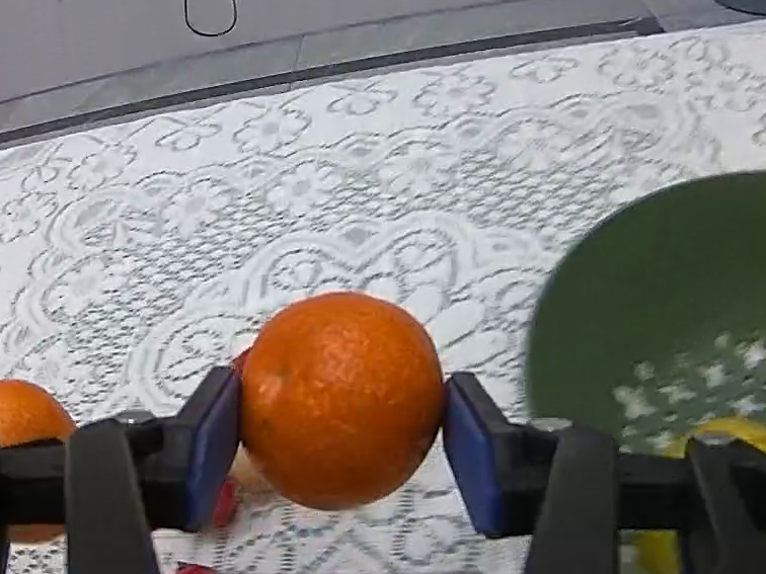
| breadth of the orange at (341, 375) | 3.6 cm |
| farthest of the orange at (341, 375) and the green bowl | the green bowl |
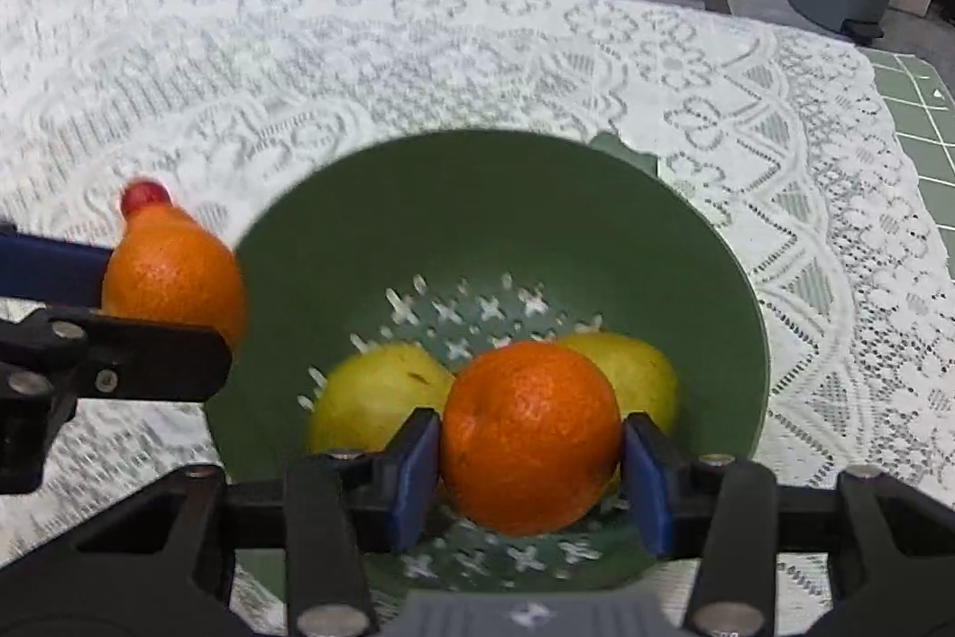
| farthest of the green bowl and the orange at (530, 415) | the green bowl |
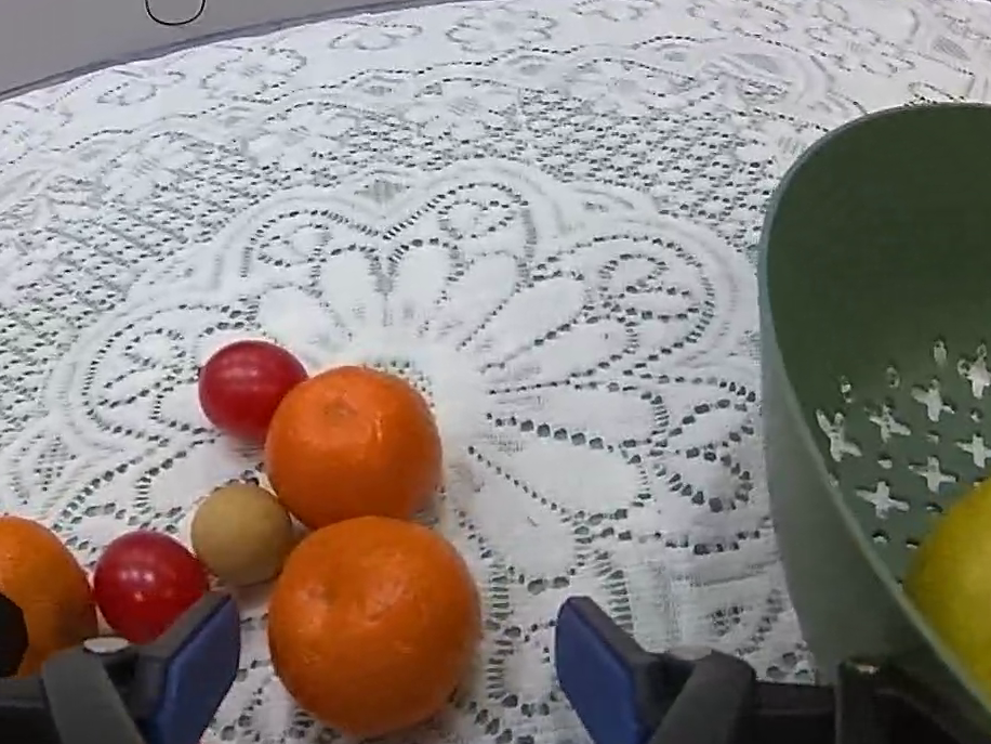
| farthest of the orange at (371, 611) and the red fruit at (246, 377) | the red fruit |
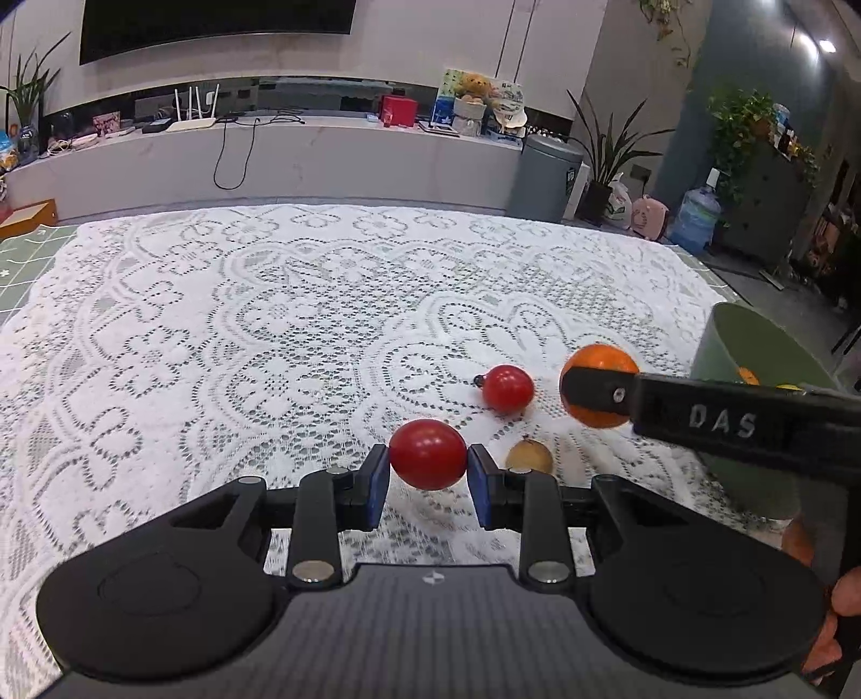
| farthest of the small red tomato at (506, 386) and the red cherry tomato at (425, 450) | the small red tomato |
